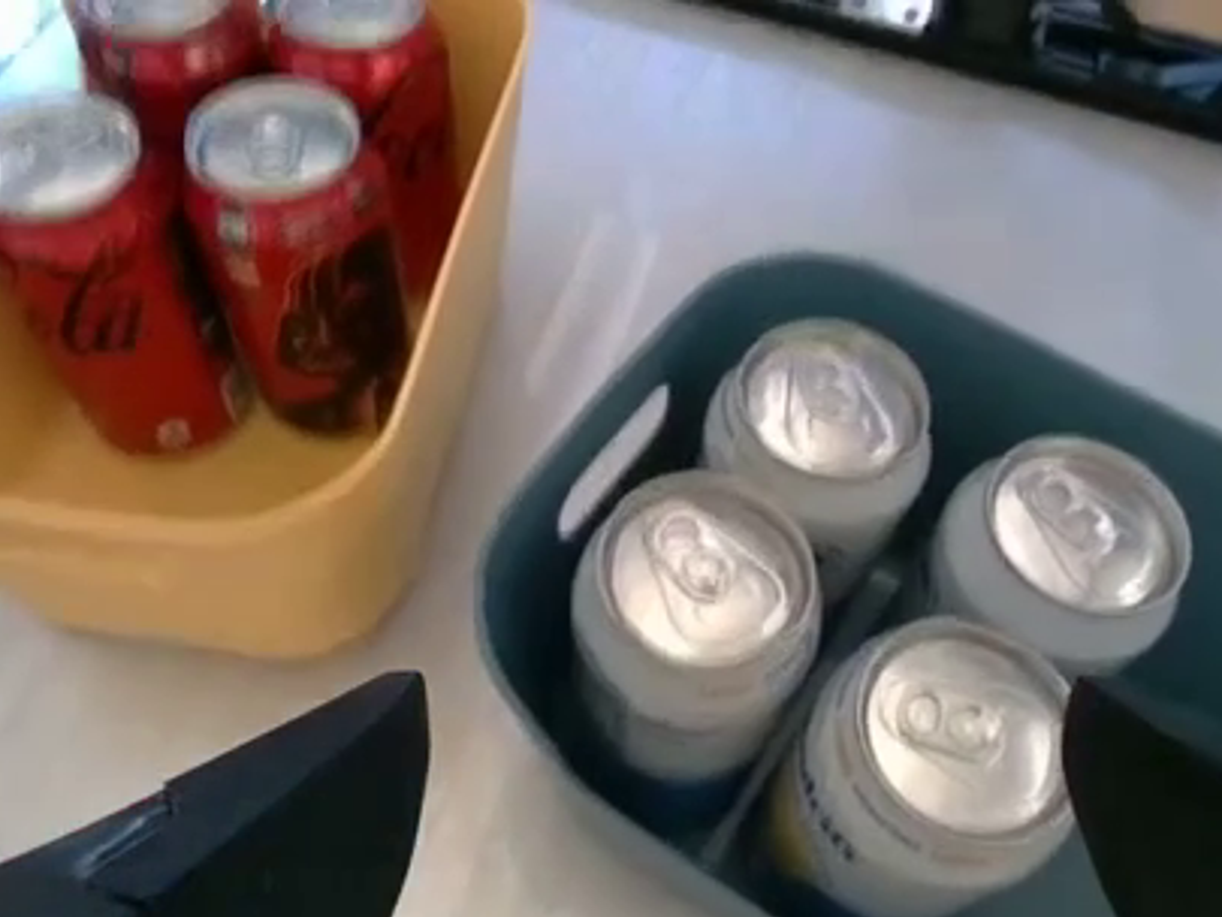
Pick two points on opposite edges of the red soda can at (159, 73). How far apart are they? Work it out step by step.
Real size ≈ 6.1 cm
Edge pixels: (85, 73), (251, 73)
Apparent size = 251 - 85 = 166 px
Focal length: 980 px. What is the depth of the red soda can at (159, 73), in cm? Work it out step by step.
Depth = focal length * real size / apparent size = 980 * 6.1 / 166 = 36.0 cm
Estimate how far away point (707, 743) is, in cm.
25.3
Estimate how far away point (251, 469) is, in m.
0.39
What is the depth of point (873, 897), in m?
0.24
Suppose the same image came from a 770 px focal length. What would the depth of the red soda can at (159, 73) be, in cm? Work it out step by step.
Depth = focal length * real size / apparent size = 770 * 6.1 / 166 = 28.3 cm
